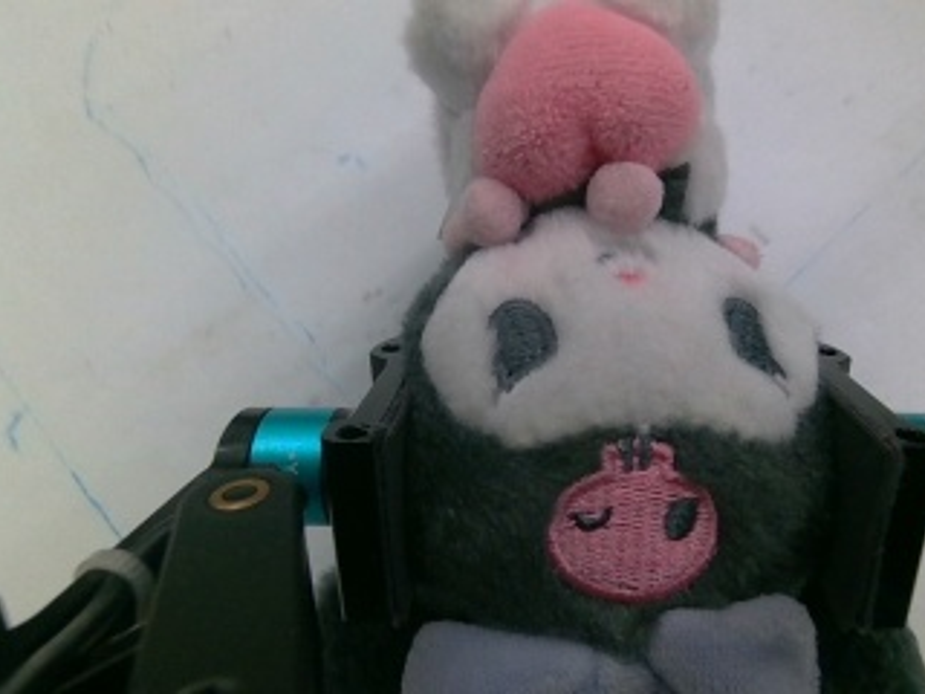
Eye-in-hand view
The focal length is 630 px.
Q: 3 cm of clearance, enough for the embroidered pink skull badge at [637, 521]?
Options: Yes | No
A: Yes
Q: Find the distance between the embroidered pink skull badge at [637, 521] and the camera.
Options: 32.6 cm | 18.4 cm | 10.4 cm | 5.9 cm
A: 5.9 cm
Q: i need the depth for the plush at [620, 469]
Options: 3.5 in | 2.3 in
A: 2.3 in
